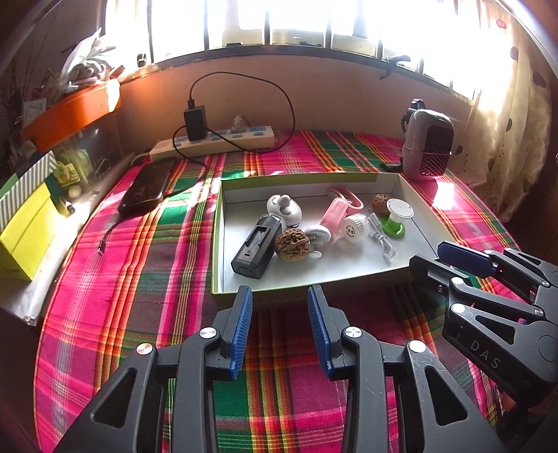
From where the camera stands, is the surface at <136, 149> or the surface at <416, 201> closer?
=> The surface at <416, 201> is in front.
Estimate the distance from the camera to the surface at <449, 277>.
=> It's 10.4 cm away.
Find the distance between the surface at <111, 274> and the camera.
=> 18.2 cm.
Would you say the surface at <243, 186> or the surface at <280, 114> is farther from the camera?
=> That's the surface at <280, 114>.
What depth would a depth sensor at the camera report for the surface at <462, 222>?
=> Depth: 25.2 cm.
If I drew a straight line from the surface at <136, 149> to the surface at <111, 274>, how long would it be?
=> Looks like 43.2 cm.
What's the length of the vector from the surface at <462, 222> to the surface at <449, 277>?
=> Best guess: 24.5 cm.
What's the distance between the surface at <280, 114> and the surface at <243, 186>?
=> Best guess: 31.7 cm.
